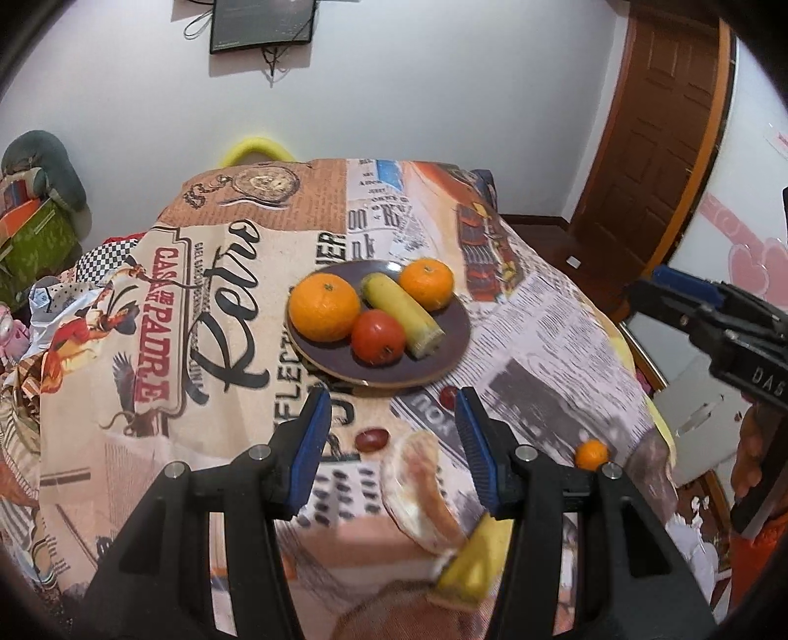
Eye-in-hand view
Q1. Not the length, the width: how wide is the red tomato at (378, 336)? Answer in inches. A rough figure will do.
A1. 2

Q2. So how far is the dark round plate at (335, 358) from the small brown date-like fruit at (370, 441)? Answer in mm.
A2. 85

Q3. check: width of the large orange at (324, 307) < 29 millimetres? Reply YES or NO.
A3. NO.

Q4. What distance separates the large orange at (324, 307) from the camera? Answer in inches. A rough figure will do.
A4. 10

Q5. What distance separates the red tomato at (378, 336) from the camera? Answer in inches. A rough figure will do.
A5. 10

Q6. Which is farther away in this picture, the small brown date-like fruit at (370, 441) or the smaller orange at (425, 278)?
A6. smaller orange

